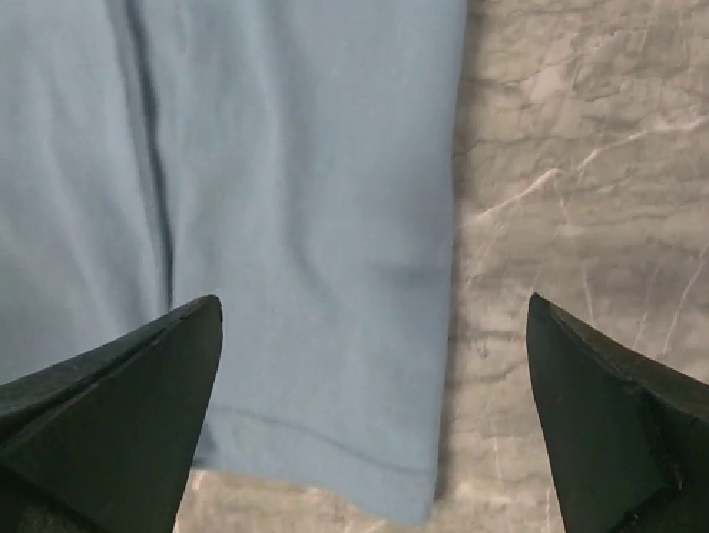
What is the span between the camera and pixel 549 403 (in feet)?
0.408

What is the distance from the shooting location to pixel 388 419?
23.2cm

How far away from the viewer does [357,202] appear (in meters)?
0.213

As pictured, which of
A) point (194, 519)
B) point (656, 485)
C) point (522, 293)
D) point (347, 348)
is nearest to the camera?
point (656, 485)

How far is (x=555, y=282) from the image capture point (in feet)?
0.650

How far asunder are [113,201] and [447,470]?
0.183 metres

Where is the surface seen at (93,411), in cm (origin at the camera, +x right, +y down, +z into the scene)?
(-4.0, 2.2, 9.0)

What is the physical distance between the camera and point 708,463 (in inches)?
2.39

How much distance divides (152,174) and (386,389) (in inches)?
5.17

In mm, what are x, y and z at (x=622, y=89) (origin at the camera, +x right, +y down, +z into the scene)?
(86, -57, 173)

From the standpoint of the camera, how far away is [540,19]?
0.175 m

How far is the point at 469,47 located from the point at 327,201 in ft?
0.250

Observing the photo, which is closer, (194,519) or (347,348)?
(347,348)

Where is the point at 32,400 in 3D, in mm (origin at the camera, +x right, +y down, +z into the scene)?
(-46, 19, 83)

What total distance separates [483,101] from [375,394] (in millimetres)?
122

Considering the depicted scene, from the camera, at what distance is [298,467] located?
260 millimetres

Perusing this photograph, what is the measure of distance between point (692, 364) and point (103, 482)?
0.186 m

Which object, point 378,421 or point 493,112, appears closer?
point 493,112

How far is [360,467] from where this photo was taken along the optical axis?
248 mm

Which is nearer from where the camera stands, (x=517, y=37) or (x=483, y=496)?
(x=517, y=37)

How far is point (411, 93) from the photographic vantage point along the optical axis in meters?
0.195

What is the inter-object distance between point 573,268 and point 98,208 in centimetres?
20.1

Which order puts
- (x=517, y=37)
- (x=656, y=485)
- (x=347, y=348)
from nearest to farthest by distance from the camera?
1. (x=656, y=485)
2. (x=517, y=37)
3. (x=347, y=348)
